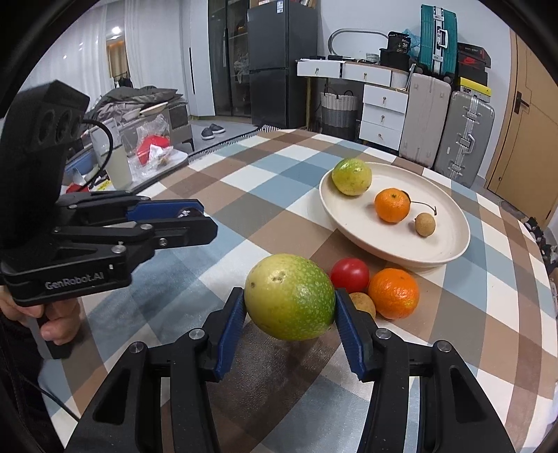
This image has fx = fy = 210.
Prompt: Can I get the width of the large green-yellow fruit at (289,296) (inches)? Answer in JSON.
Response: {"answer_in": 1.8}

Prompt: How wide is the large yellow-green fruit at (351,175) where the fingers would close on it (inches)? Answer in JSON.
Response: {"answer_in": 1.9}

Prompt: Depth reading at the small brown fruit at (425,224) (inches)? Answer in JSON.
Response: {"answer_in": 8.0}

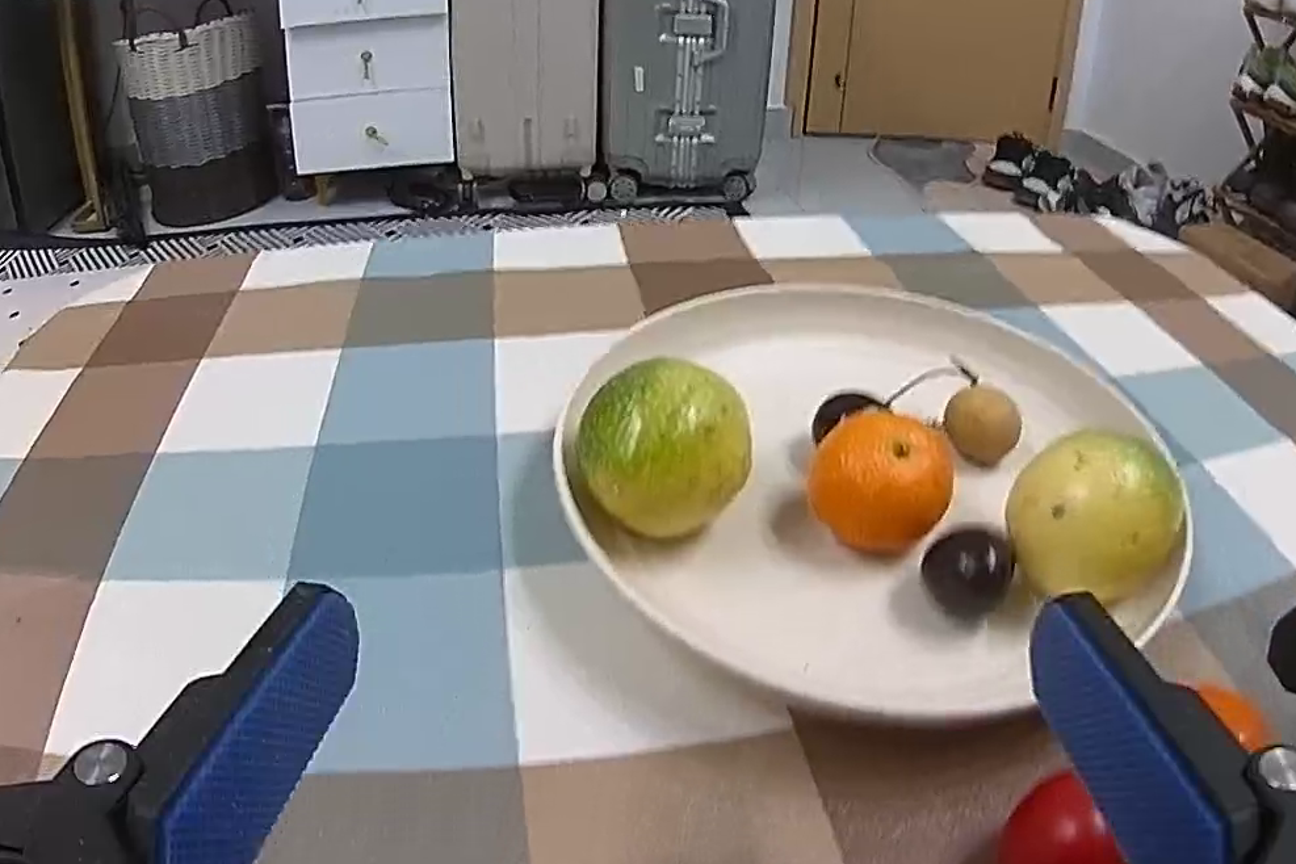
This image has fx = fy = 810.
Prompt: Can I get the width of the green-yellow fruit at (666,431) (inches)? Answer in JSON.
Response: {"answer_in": 1.9}

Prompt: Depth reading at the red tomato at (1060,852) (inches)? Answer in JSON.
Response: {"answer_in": 4.9}

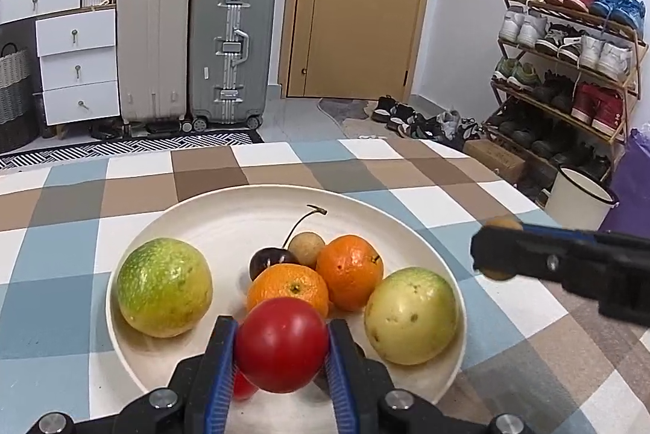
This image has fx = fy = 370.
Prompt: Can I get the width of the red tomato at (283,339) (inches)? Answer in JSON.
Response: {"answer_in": 1.1}

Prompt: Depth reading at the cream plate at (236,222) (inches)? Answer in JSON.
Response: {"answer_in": 10.3}

